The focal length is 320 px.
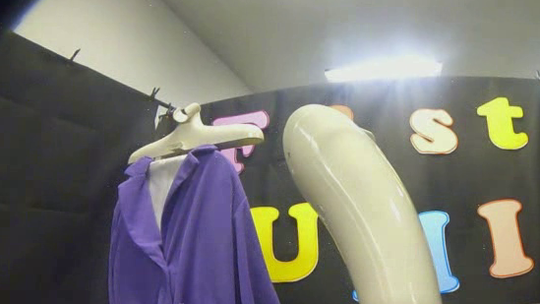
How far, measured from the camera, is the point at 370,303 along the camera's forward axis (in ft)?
0.33

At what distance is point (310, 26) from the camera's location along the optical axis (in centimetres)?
291.9

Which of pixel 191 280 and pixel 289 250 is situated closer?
pixel 191 280

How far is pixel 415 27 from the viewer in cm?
260.2

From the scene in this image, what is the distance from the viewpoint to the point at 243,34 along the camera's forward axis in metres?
3.15

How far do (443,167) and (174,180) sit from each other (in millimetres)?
871

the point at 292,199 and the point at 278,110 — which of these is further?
the point at 278,110

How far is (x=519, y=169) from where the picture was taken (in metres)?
0.89

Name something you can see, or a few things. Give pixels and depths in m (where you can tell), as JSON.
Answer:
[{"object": "pale hanger", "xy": [198, 135]}, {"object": "cream garment steamer", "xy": [384, 277], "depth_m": 0.102}, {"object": "purple jacket", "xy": [192, 288], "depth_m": 0.532}]

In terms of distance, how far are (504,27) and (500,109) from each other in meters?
1.93

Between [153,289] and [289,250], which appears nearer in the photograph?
[153,289]

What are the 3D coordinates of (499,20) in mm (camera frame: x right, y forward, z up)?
(1727, 2129, 1500)

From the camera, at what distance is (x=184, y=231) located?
59.2 centimetres

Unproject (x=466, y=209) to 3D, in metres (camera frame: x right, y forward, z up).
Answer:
(0.638, 0.895, -0.200)

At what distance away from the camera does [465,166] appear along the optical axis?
38.33 inches

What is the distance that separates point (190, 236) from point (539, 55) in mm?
3465

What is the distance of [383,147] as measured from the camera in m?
1.14

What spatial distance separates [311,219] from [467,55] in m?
2.81
